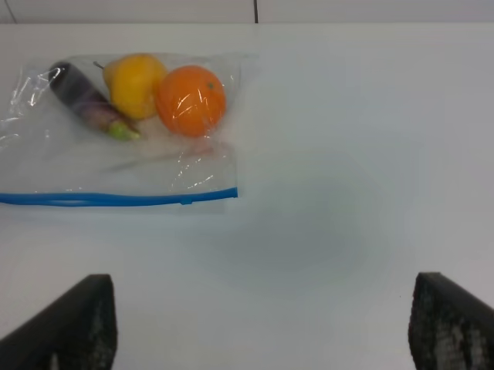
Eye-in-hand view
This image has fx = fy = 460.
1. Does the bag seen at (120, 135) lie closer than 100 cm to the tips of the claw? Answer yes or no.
Yes
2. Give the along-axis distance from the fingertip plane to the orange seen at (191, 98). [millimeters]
Counting only the direction the gripper points, the orange seen at (191, 98) is ahead of the jaw tips by 384 mm.
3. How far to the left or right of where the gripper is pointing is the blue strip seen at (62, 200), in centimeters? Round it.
Laterally, the blue strip seen at (62, 200) lies away from the gripper tips by 19 cm left.
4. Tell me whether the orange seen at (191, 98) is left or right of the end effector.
With respect to the fingers, the orange seen at (191, 98) is located on the left.
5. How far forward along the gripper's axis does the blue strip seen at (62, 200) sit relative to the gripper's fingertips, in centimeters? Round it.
The forward distance from the fingertips along the gripper's pointing direction to the blue strip seen at (62, 200) is 33 cm.
